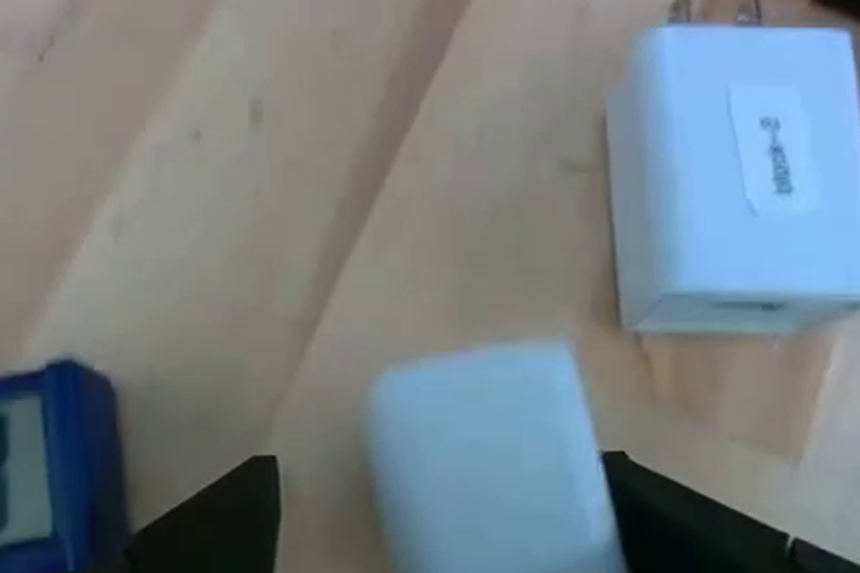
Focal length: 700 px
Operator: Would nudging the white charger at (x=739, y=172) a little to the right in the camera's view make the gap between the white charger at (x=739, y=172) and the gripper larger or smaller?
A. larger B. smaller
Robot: A.
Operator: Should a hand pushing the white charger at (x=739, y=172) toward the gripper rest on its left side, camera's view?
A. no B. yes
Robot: A.
